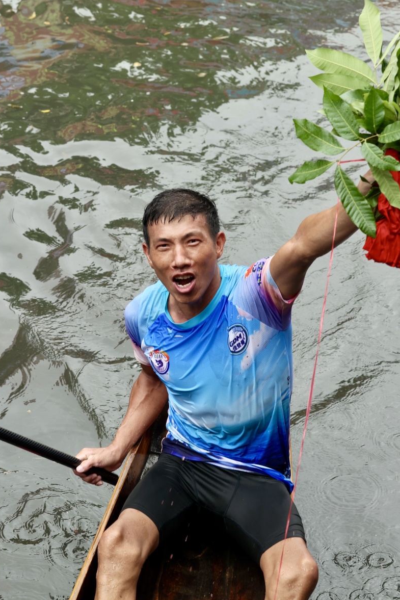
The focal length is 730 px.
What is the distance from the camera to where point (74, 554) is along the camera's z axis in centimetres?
460

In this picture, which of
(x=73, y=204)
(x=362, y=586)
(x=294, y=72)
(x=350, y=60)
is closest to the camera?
(x=350, y=60)

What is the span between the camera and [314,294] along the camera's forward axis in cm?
649

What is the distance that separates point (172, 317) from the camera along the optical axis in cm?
374

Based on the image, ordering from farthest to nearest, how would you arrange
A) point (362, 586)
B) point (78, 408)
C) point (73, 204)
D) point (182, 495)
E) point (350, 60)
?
point (73, 204)
point (78, 408)
point (362, 586)
point (182, 495)
point (350, 60)

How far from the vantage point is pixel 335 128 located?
2557 millimetres

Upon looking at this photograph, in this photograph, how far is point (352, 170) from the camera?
813 centimetres

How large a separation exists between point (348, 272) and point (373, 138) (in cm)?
430

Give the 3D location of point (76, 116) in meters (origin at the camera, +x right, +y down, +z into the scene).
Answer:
(-1.52, -2.25, 8.88)

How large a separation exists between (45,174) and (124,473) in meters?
4.74

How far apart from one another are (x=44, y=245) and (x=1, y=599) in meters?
3.61

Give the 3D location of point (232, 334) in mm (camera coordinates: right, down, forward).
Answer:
(157, 167, 3536)

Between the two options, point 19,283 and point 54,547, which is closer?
point 54,547

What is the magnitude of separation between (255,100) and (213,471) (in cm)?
627

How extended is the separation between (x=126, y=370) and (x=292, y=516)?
8.87 ft

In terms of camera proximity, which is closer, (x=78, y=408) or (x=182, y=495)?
(x=182, y=495)

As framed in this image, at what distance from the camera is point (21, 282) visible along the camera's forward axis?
6.68 metres

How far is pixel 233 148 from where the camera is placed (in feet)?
27.0

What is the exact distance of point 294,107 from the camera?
884cm

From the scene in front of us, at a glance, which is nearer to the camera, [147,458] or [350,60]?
[350,60]

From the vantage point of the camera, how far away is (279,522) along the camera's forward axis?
3.42m

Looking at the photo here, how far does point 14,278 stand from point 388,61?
4735mm

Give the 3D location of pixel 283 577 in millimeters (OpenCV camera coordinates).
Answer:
(360, 1201, 3197)
